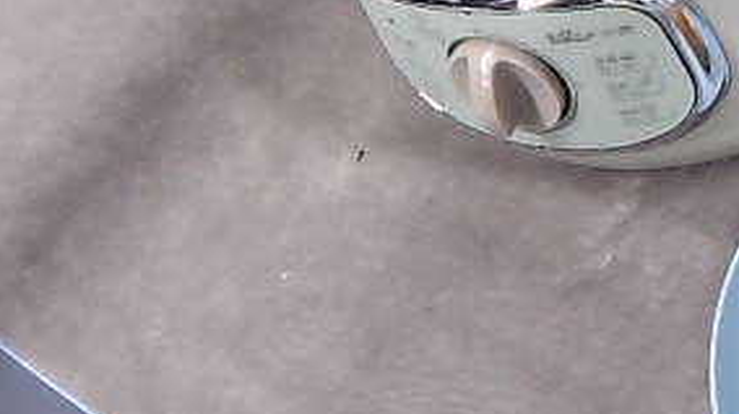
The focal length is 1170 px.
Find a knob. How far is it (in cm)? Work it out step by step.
Position in the image: (513, 95)
Endpoints: (463, 42), (549, 129)
Span in the image = √((549 − 463)² + (129 − 42)²) = 122 px
Real span ≈ 3.8 cm
Distance = focal length × real span / span in the image = 1170 × 3.8 / 122 = 36.4 cm
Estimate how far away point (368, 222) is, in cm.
47.9
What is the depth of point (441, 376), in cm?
43.6
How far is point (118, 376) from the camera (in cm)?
50.2
